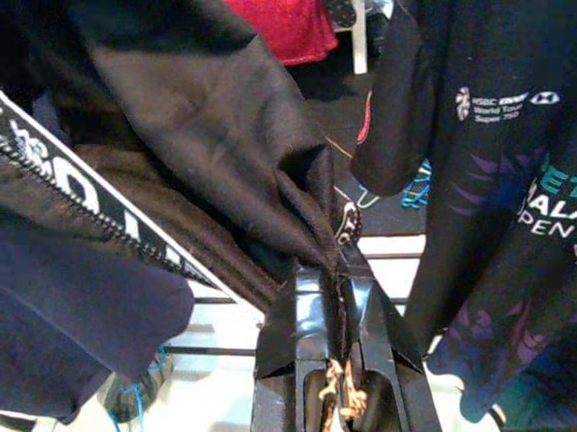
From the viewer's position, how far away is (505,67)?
0.972 feet

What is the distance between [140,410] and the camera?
0.744 metres

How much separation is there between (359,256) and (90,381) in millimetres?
601

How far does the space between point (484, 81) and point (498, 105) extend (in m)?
0.026

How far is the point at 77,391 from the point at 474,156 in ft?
2.032

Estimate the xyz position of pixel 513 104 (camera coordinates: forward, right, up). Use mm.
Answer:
(314, 197, 95)

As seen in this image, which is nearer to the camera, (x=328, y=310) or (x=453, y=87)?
(x=328, y=310)

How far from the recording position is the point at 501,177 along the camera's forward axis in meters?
0.366

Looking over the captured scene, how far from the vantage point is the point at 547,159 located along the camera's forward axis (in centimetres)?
33.4

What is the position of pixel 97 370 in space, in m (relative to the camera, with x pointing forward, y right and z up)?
(0.545, -0.290, -0.239)

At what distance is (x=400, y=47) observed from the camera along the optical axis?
33.9cm

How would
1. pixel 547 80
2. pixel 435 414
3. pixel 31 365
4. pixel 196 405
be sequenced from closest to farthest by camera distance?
pixel 435 414 → pixel 547 80 → pixel 31 365 → pixel 196 405

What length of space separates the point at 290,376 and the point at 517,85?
335 mm

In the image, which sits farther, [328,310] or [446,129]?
[446,129]

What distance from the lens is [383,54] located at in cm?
35.7

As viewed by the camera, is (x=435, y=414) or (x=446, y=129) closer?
(x=435, y=414)

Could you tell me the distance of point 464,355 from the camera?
1.739ft

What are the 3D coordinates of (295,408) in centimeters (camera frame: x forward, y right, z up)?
(6.2, 0.1, -3.4)

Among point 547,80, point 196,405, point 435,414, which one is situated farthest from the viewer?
point 196,405

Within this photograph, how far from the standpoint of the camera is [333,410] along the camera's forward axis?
0.069 m

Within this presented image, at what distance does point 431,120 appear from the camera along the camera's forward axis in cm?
38.7

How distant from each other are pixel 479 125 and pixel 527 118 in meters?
0.039

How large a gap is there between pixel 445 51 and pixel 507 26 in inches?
2.27
